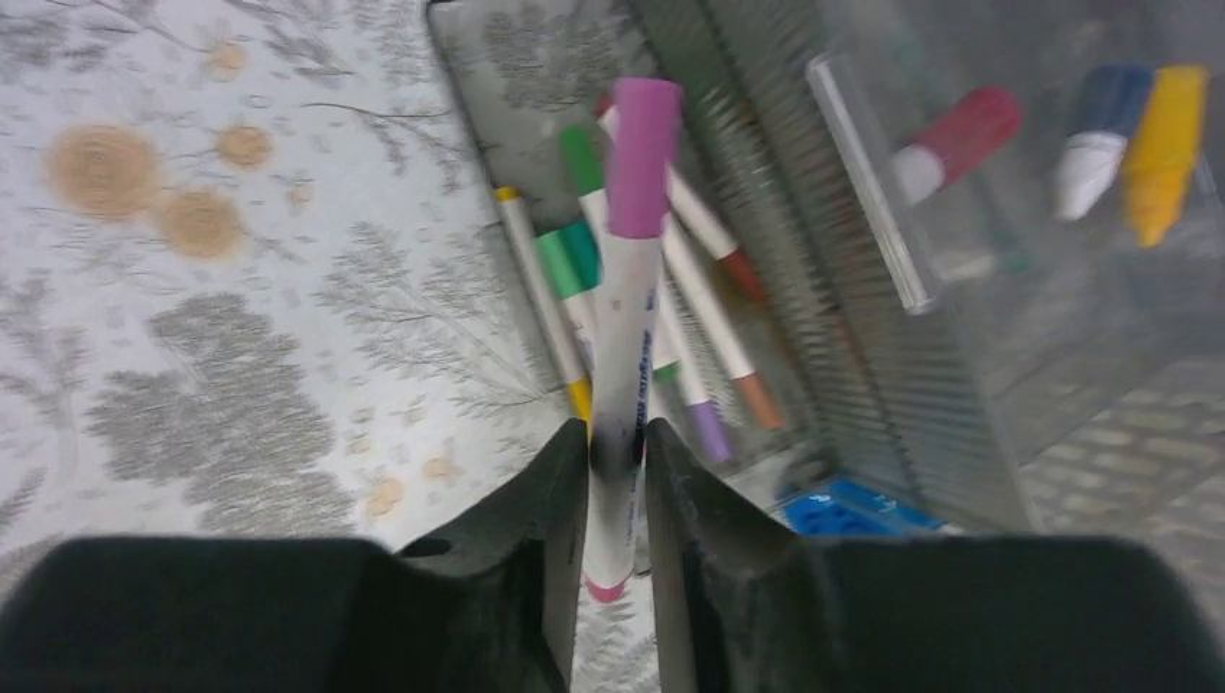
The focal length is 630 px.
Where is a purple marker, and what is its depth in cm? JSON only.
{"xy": [649, 97], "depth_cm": 10.1}
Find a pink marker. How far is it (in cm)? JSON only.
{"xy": [971, 130], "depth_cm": 20.3}
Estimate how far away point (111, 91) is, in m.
0.258
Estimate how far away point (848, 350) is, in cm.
21.9
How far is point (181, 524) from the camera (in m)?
0.268
